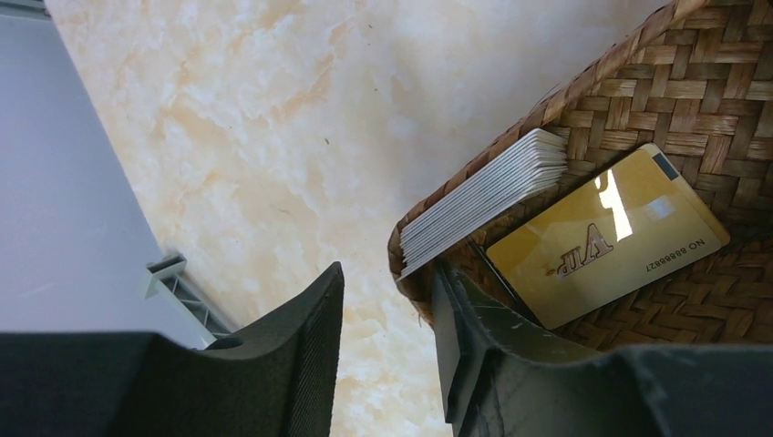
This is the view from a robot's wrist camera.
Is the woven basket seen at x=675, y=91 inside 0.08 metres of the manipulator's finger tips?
No.
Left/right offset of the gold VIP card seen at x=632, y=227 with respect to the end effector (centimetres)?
8.8 centimetres right.
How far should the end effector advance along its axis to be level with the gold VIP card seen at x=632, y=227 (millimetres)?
About 9 millimetres.
